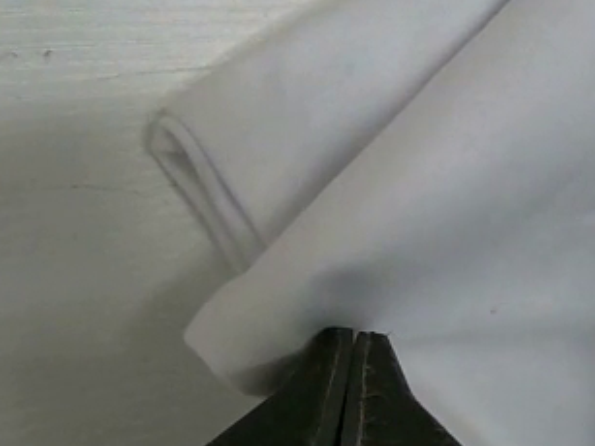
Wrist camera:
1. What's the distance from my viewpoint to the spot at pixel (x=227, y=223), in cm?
16.0 cm
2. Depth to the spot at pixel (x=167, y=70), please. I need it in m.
0.150 m
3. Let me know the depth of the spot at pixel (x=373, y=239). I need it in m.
0.162 m
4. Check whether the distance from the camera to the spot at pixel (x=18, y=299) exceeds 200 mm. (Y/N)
N
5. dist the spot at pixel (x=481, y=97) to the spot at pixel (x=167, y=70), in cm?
6.7 cm
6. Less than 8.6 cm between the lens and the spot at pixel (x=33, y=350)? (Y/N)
N
